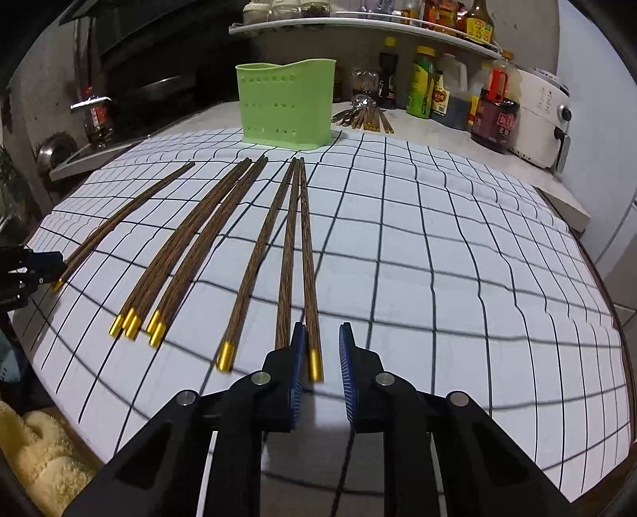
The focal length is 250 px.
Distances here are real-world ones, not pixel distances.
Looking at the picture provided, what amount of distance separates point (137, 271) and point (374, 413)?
0.197 metres

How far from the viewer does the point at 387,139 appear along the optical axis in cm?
37.0

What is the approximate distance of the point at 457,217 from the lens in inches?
8.63

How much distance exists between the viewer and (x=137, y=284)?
0.147m

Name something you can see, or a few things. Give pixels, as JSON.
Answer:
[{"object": "yellow towel", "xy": [44, 449]}, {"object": "white appliance", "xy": [542, 115]}]

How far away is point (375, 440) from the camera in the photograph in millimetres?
96

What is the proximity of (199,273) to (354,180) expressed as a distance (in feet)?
0.604

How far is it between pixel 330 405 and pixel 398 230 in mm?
146

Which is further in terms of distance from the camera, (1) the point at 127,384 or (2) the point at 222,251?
(2) the point at 222,251

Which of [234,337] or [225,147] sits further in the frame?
[225,147]

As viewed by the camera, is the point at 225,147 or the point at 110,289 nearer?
the point at 110,289

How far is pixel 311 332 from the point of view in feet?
0.438

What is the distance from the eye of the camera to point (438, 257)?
17.6cm

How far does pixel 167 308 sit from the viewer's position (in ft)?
0.442

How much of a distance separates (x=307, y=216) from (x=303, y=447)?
168mm

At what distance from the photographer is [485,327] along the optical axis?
134mm

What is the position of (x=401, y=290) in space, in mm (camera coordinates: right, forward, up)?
(52, 154, -12)

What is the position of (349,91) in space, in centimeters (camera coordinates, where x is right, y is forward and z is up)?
(9.0, 63.1, 58.1)
